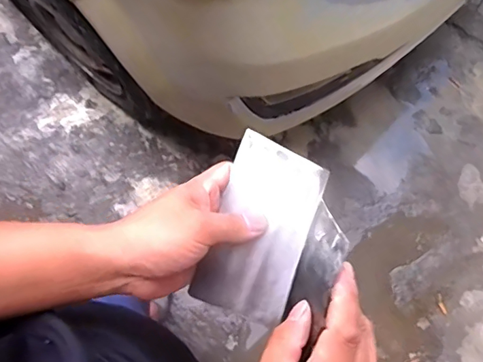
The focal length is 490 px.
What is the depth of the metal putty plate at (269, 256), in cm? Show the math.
Endpoints: (288, 149), (233, 310)
Actual size ≈ 13.4 cm
Size in the image = sqrt((288 - 233)^2 + (310 - 149)^2) = 170 px
Depth = focal length * actual size / size in the image = 490 * 13.4 / 170 = 38.6 cm
